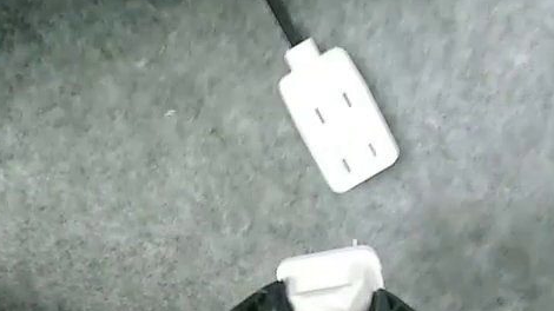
(1) What width must the gripper clear to close on the white rectangular outlet socket? Roughly is fine.
Solution: 3 cm
(2) How long is the white rectangular outlet socket, as best you can tell? Roughly is fine.
Solution: 6 cm
(3) Which is more close to camera, the white rectangular outlet socket or the white moulded two-prong plug?
Solution: the white moulded two-prong plug
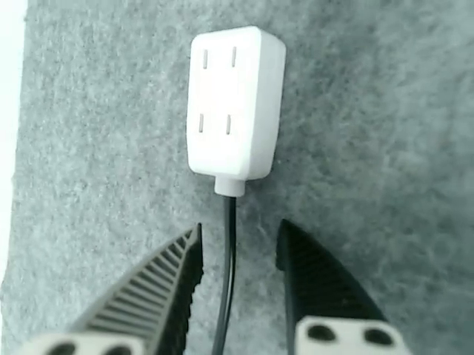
(4) What width must the gripper clear to close on the white outlet block? Roughly is fine.
Solution: 4 cm
(5) How long is the white outlet block, as best you can tell? Roughly is fine.
Solution: 6 cm
